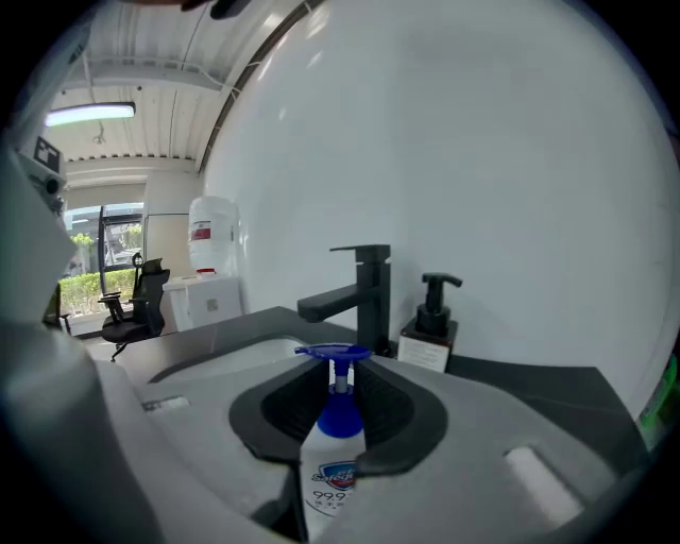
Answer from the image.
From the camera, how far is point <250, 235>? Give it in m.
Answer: 0.667 m
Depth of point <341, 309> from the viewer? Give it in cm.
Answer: 17.4 cm
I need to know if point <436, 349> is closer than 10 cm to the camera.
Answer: No
